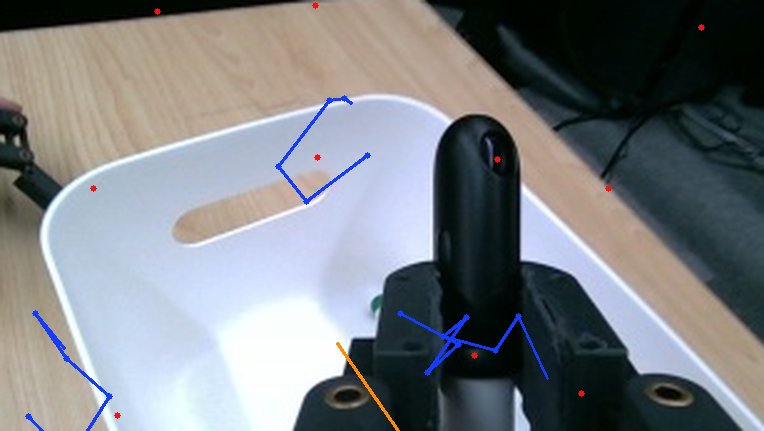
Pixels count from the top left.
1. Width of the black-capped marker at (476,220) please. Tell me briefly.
About 1.5 centimetres across.
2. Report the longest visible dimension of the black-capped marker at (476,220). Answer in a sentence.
I'd guess 4.8 centimetres.
